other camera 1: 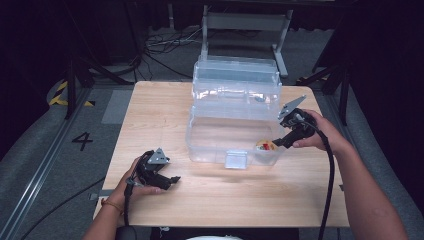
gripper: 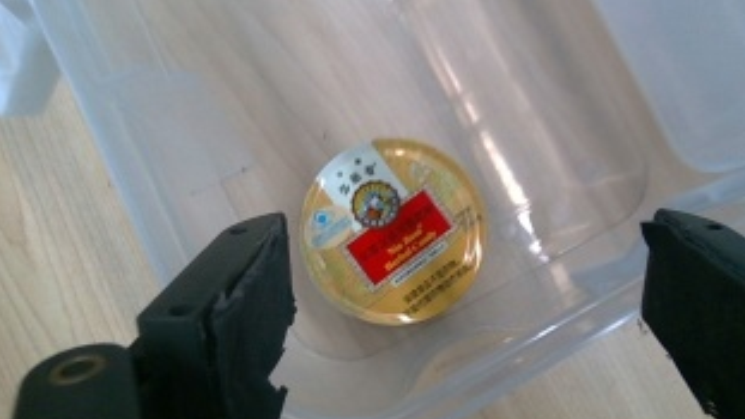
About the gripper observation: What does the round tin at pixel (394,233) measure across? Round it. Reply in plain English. Around 7 centimeters, I'd say.
